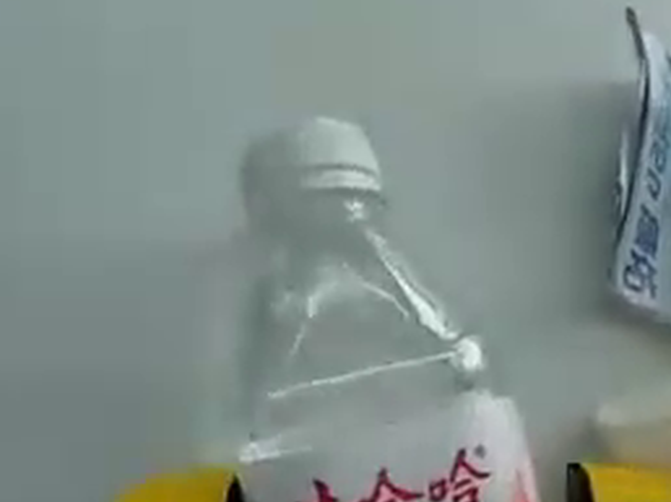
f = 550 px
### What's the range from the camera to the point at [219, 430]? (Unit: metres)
0.130 m

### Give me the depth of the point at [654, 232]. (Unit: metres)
0.144 m

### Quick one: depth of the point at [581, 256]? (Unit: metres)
0.153 m

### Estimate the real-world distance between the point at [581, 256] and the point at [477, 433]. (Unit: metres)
0.095 m

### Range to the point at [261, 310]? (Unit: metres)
0.140 m

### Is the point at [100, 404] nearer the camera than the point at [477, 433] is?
No

